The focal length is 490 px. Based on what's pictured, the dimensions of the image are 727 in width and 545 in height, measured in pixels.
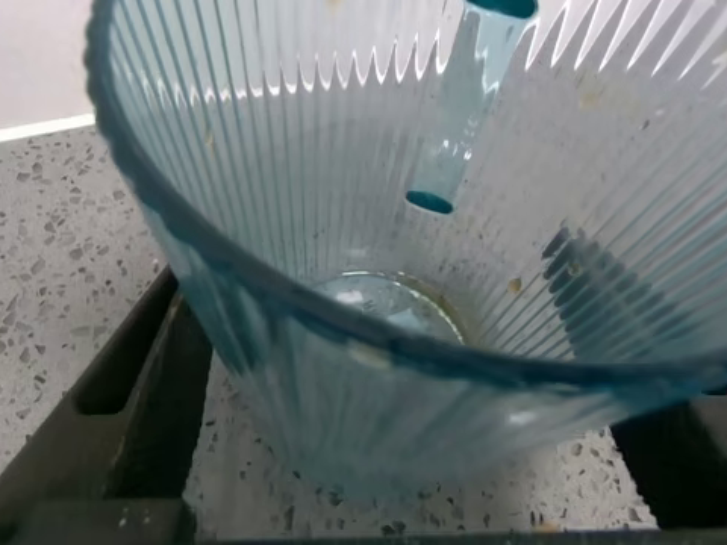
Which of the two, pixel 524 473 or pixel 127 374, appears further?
pixel 524 473

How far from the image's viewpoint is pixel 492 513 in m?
0.13

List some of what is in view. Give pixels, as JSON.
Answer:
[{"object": "cup", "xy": [485, 259]}]

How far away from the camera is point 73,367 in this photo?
0.442ft

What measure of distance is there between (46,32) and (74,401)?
148 millimetres

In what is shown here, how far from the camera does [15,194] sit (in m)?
0.17

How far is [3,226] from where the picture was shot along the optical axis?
0.16 m

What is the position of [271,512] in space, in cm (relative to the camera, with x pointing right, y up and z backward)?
(-2.3, -6.0, -12.1)

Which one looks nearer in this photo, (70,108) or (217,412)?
(217,412)

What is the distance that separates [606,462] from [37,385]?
0.16 m

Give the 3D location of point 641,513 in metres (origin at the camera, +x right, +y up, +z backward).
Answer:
(0.074, -0.064, -0.130)

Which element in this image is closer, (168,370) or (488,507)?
(168,370)

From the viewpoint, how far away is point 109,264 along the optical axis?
15.4cm

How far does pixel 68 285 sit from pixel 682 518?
16.1 centimetres

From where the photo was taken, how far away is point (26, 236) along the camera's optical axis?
0.16 meters

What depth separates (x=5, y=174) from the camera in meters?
0.17

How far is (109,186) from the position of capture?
17.1cm

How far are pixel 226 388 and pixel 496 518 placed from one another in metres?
0.08
